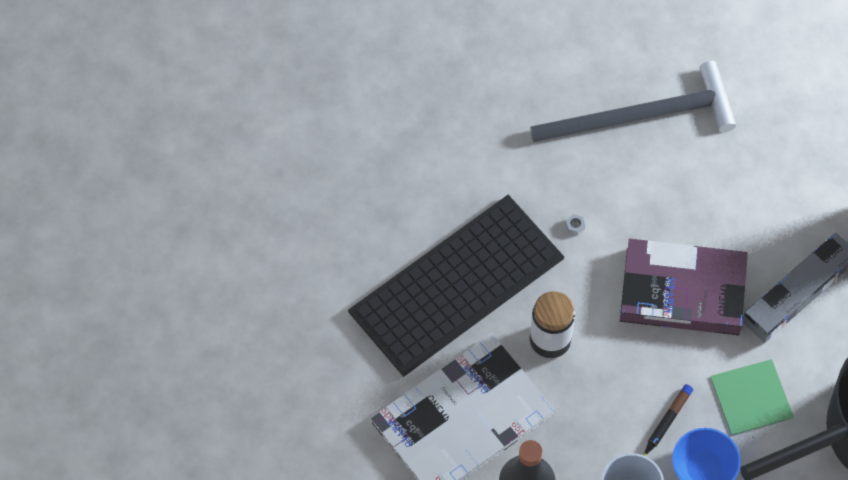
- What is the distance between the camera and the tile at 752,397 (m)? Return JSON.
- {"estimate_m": 3.63}
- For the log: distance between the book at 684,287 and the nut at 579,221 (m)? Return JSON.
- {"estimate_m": 0.19}
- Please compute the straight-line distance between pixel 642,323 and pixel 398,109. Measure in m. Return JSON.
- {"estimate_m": 0.50}
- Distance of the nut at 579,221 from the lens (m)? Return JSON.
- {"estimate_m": 3.75}
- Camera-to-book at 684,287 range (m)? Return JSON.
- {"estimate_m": 3.67}
